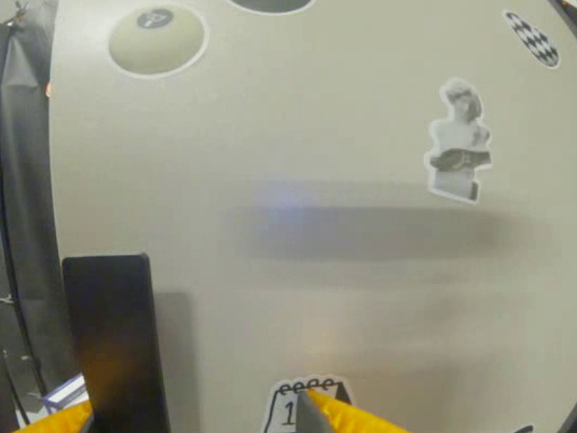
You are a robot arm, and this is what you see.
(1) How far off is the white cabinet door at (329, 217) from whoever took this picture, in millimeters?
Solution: approx. 132 mm
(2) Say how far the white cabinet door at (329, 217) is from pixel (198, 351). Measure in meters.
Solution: approx. 0.078 m
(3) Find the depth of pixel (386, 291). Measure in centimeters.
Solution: approx. 13.5 cm
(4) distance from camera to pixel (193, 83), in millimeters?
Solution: approx. 125 mm
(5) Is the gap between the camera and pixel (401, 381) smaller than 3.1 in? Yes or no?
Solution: no
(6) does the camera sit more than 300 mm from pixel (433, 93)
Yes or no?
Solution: no
